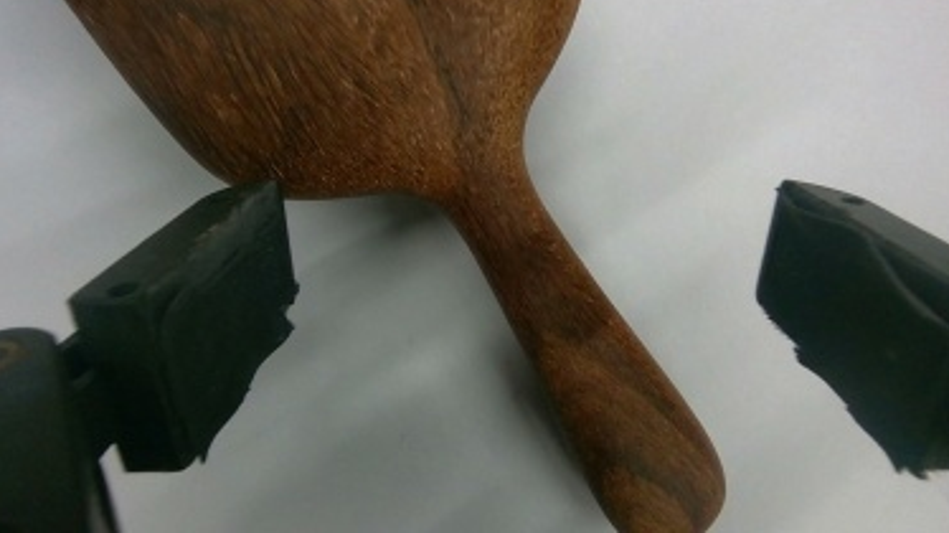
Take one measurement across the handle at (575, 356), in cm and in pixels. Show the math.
Real size ≈ 1.8 cm
Edge pixels: (541, 375), (629, 329)
Size in pixels = √((629 − 541)² + (375 − 329)²) = 99 px
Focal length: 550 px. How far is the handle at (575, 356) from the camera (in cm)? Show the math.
Depth = focal length × real size ÷ size in pixels = 550 × 1.8 ÷ 99 = 10.0 cm
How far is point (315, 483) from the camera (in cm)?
12.7
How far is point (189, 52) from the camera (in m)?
0.07
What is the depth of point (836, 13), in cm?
15.0
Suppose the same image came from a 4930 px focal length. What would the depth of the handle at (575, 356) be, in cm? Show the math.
Depth = focal length × real size ÷ size in pixels = 4930 × 1.8 ÷ 99 = 89.6 cm
